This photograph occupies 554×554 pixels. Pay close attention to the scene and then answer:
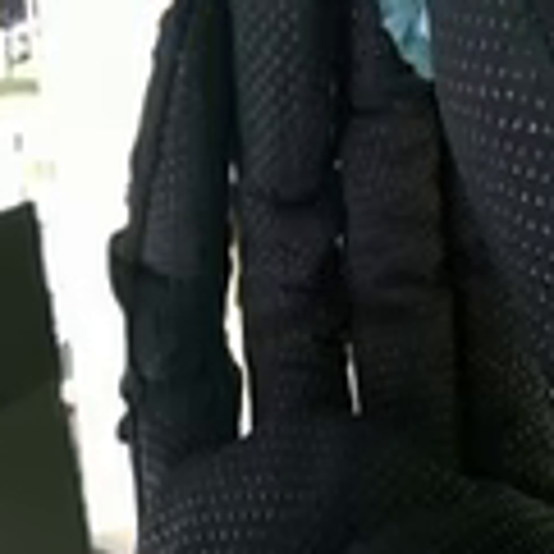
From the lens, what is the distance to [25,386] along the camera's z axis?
78.1 cm

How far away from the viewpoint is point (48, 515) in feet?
2.622

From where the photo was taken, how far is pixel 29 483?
2.566 ft

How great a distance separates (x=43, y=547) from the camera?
0.796 meters

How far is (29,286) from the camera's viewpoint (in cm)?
78.9

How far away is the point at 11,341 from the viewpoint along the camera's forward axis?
0.770 meters
